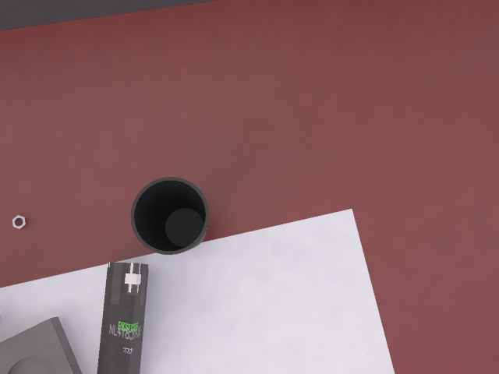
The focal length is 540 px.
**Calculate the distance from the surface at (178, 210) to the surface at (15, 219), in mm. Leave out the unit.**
170

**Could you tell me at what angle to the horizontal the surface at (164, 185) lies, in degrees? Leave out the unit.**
84

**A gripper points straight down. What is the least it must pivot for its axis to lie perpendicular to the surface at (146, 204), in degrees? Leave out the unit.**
85

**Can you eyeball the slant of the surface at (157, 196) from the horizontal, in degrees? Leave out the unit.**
85

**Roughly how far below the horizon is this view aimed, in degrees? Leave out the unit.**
80

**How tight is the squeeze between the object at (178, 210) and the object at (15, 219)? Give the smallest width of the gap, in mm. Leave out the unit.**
142

